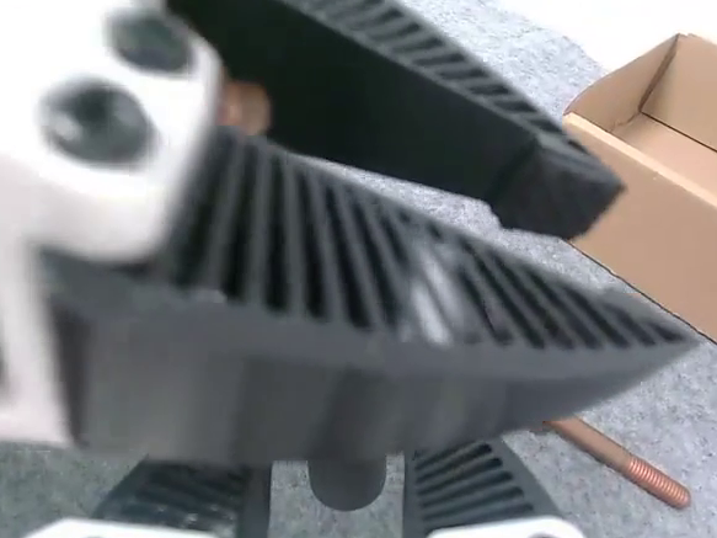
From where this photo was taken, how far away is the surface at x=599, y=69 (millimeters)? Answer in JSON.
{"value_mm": 465}
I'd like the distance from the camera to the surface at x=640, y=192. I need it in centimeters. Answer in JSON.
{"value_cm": 27.5}
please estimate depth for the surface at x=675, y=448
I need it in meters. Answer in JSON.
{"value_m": 0.247}
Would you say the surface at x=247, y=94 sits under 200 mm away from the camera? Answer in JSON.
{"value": true}
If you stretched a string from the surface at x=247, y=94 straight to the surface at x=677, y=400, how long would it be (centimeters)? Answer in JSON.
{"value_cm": 26.9}
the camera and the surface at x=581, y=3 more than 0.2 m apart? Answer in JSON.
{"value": true}
